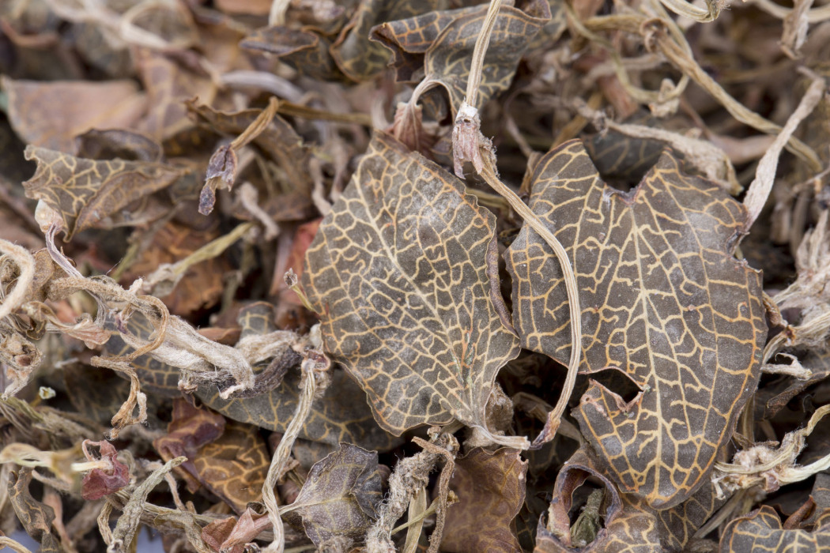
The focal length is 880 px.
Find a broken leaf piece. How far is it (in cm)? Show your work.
Position in the image: (645, 315)
Edge pixels: (578, 141), (695, 489)
Size in the image = √((695 − 578)² + (489 − 141)²) = 367 px
True size ≈ 2.6 cm
Depth = focal length × true size / size in the image = 880 × 2.6 / 367 = 6.2 cm
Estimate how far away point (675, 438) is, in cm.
6.0
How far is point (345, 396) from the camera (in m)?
0.070
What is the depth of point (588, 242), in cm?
6.4
